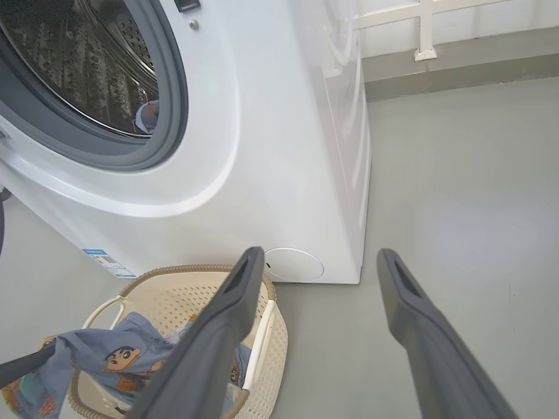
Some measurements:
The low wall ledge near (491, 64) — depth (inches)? 30.9
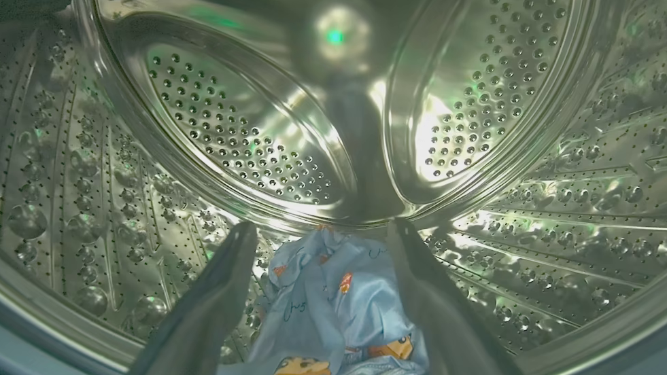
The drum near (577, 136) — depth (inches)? 11.7
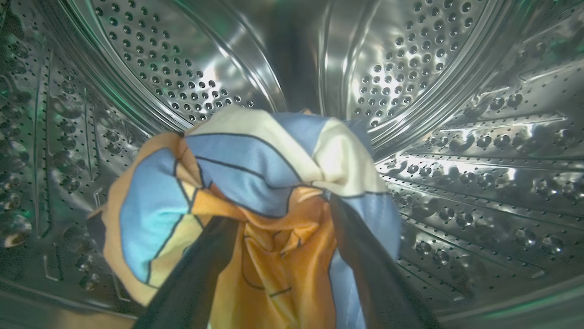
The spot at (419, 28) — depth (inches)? 9.3
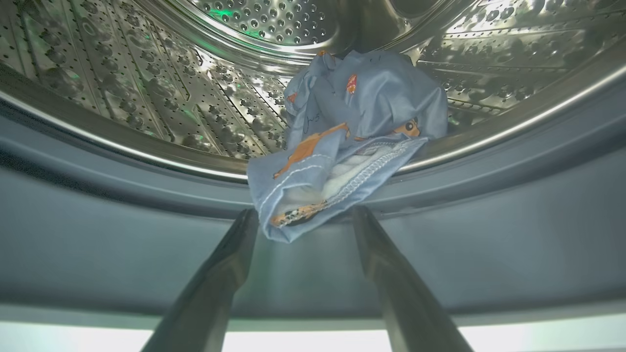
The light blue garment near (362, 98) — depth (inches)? 8.1
